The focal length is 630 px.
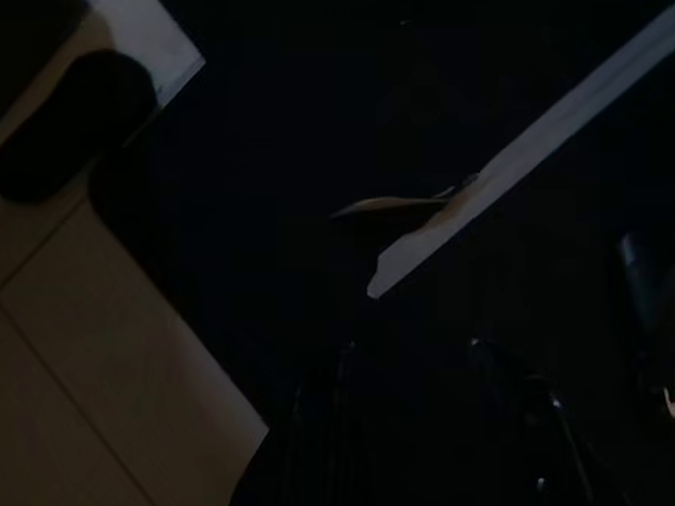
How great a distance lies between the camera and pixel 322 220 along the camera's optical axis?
0.52 m

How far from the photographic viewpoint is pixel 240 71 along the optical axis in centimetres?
54.5

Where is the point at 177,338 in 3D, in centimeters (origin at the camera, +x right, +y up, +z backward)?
(-14.7, -7.9, -58.2)

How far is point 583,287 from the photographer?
461 mm

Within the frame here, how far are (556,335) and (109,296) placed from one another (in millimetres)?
404

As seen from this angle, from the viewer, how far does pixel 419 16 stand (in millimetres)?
497

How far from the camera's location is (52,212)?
24.07 inches

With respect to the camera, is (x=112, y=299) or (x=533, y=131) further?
(x=112, y=299)

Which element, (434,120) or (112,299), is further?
(112,299)

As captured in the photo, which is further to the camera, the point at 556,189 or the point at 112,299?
the point at 112,299

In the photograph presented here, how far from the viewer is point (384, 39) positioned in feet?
1.66

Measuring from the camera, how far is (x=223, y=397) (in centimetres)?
57.1

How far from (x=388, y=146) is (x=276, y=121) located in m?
0.10

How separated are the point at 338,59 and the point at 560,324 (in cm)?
27.5

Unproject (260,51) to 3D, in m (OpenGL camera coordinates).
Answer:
(-0.064, 0.168, -0.539)

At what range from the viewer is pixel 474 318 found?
488mm

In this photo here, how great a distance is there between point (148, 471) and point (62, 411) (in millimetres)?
106

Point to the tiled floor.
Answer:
(52, 450)
